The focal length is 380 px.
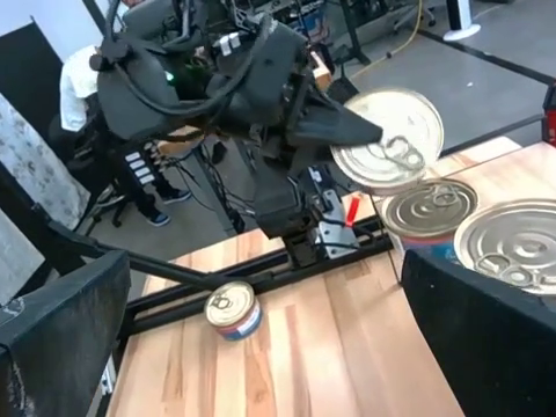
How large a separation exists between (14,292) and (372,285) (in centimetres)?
280.2

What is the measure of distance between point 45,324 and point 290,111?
255 mm

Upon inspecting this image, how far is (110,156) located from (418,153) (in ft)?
5.77

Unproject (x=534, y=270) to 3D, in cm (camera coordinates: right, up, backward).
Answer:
(15.0, -3.6, -23.6)

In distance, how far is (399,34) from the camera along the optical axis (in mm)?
4209

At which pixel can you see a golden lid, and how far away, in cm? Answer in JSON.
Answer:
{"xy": [394, 138], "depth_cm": 31.4}

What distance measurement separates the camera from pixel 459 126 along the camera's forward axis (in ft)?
7.87

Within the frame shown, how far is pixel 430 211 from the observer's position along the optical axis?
1.221 ft

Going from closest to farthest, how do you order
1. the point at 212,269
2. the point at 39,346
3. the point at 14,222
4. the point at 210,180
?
1. the point at 39,346
2. the point at 14,222
3. the point at 212,269
4. the point at 210,180

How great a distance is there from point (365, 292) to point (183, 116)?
397mm

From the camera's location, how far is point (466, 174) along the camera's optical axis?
0.46 m

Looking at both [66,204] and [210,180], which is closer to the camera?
[210,180]

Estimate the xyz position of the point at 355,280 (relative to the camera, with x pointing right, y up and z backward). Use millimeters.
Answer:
(115, -110, -590)

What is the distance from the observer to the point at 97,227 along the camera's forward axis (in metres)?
3.30

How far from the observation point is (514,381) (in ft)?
0.25

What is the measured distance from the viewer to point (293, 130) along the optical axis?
0.989ft

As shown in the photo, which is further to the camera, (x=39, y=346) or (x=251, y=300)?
(x=251, y=300)

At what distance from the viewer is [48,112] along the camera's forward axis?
3491mm
